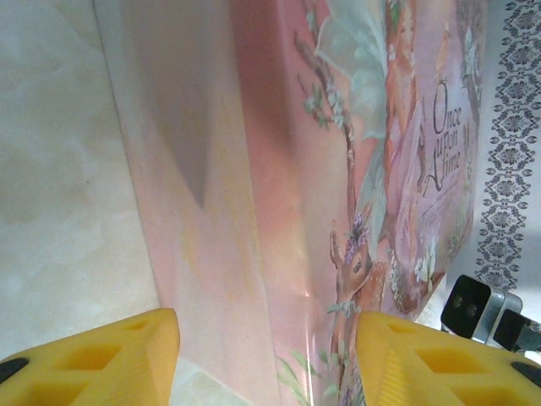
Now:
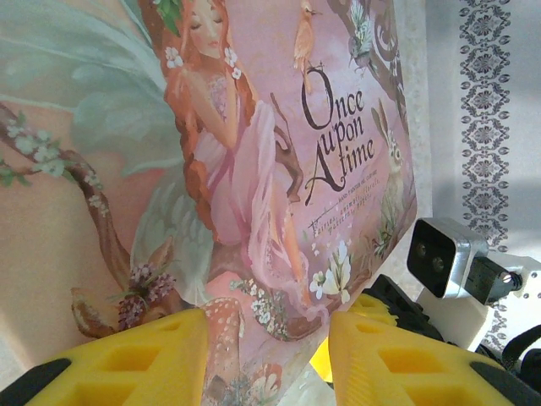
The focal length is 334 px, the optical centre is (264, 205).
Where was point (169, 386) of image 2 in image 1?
on the gripper
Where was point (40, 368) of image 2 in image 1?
on the gripper
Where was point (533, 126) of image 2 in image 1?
out of view
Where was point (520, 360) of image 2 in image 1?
out of view
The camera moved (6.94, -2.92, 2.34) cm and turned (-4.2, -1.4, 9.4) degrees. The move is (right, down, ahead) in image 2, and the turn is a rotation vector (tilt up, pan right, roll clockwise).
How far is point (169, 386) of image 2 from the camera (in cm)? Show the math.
Same point in image 1: it moves with the camera, so can't triangulate
Estimated depth ≈ 6.2 cm
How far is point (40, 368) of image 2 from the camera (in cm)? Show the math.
Same point in image 1: it moves with the camera, so can't triangulate
Estimated depth ≈ 6.1 cm
